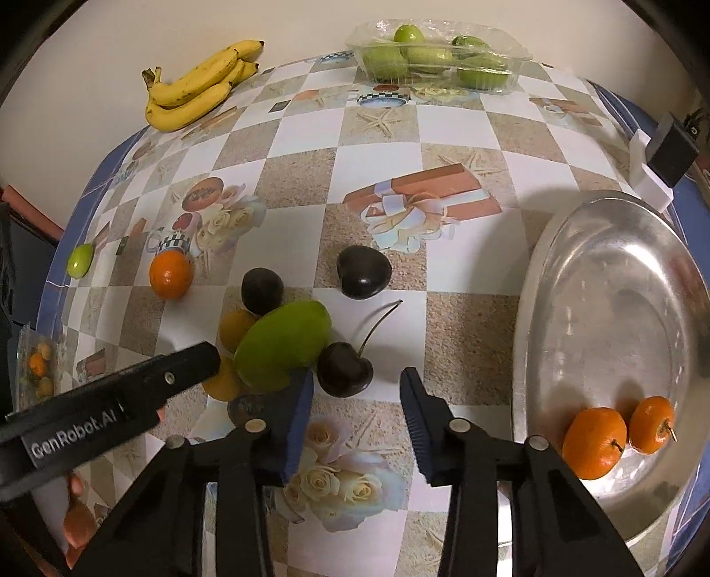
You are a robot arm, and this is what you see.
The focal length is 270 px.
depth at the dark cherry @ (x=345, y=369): 5 in
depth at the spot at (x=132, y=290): 8 in
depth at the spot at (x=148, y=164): 11 in
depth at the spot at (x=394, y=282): 6 in
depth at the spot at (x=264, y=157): 8 in
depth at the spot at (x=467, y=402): 5 in
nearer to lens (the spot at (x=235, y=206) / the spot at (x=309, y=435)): The spot at (x=309, y=435)
